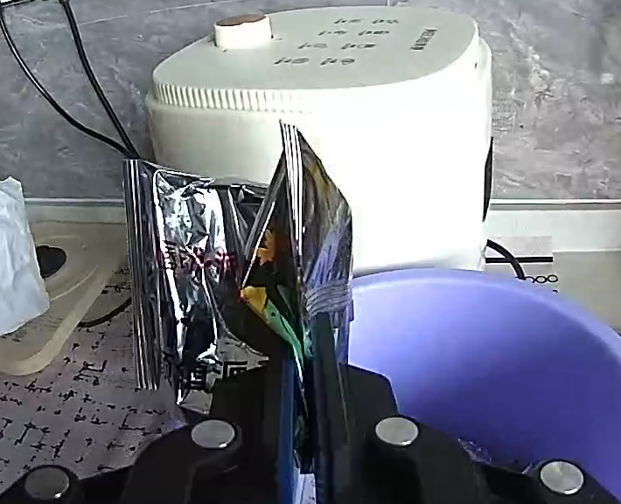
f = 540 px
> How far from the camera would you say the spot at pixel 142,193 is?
12.9 cm
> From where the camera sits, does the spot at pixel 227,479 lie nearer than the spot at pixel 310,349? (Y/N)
Y
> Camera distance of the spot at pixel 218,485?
7.5 cm
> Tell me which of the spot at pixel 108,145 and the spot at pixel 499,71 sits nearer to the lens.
The spot at pixel 499,71
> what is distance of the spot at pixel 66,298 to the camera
49.4 cm
